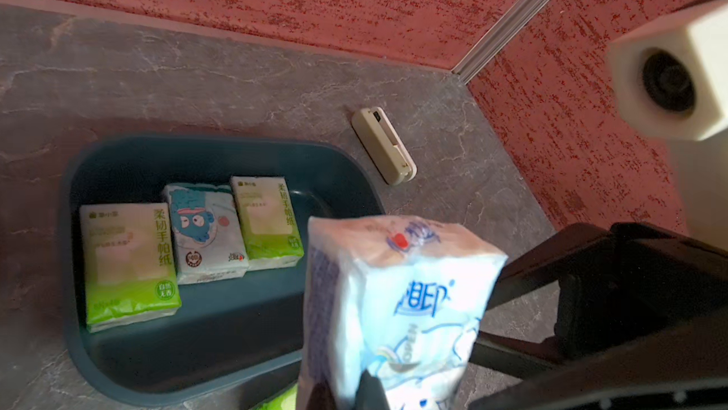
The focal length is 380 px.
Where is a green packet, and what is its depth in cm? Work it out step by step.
Pixel: (130, 276)
Endpoints: (127, 204), (134, 322)
Span in pixels = sqrt((134 - 127)**2 + (322 - 204)**2) = 118 px
True span ~ 7.4 cm
Depth = focal length * true span / span in pixels = 380 * 7.4 / 118 = 23.8 cm
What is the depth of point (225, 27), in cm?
49.9
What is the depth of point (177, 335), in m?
0.27
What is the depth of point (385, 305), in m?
0.08
